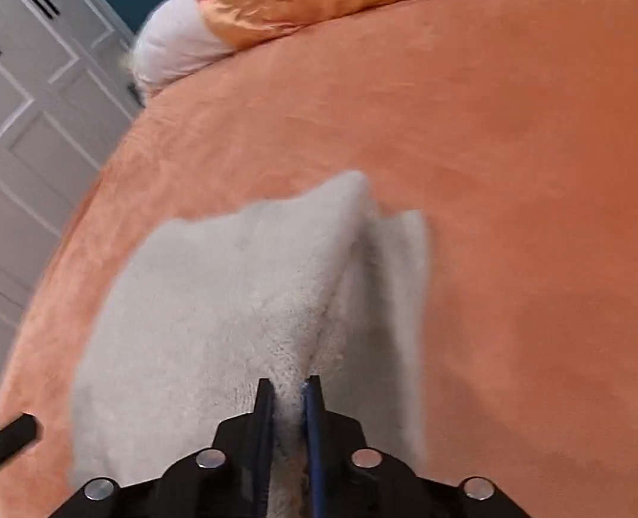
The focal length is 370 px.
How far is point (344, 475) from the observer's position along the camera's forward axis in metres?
0.07

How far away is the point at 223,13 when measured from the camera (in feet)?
2.46

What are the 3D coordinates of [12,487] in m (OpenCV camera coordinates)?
(-0.419, 0.307, 0.291)

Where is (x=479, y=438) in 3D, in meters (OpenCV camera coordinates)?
(0.096, 0.102, 0.180)

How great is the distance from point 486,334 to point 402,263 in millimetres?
82

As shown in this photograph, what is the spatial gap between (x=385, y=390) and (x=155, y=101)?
101.7 cm

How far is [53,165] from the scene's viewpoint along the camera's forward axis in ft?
3.76

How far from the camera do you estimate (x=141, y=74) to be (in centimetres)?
92.0

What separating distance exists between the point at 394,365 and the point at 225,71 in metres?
0.81

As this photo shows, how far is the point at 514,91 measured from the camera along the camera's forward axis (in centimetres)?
35.1

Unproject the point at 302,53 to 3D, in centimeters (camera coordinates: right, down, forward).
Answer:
(-2.5, -41.2, 64.8)

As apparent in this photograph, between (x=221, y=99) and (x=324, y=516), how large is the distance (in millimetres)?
738

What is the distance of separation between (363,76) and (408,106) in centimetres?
13.1

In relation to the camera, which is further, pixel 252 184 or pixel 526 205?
pixel 252 184

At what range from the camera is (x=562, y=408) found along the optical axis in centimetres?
16.7

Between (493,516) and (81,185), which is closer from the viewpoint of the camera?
(493,516)

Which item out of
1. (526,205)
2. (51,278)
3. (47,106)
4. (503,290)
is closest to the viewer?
(503,290)

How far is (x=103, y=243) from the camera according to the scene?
0.53 metres

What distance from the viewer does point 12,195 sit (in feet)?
3.11

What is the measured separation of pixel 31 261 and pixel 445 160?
1.31 meters

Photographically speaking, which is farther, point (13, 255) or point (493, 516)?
point (13, 255)

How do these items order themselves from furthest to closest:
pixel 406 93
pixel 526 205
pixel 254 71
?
1. pixel 254 71
2. pixel 406 93
3. pixel 526 205

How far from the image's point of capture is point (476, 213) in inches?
10.89
